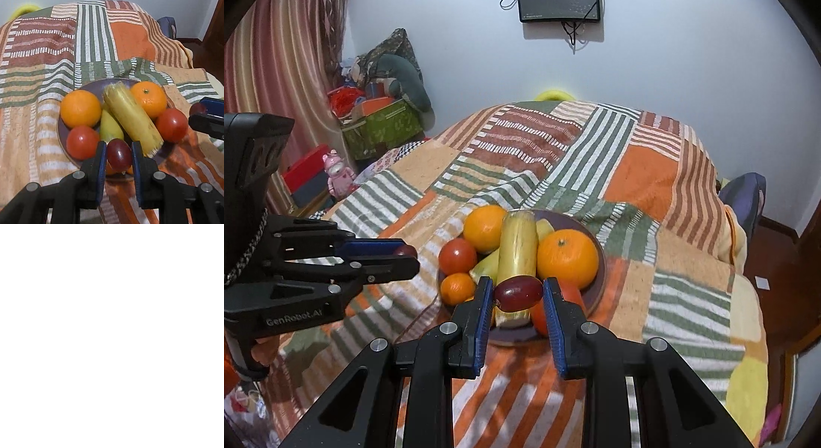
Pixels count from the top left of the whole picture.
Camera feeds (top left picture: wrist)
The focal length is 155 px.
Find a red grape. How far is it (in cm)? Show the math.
Pixel: (119, 153)
Endpoints: (119, 138), (120, 172)
Span in the image = √((120 - 119)² + (172 - 138)²) = 34 px
Actual span ≈ 2.7 cm
Distance from the camera = focal length × actual span / span in the image = 155 × 2.7 / 34 = 12.3 cm
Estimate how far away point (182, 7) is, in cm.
139.3
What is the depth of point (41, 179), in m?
0.180
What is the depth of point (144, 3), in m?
1.209
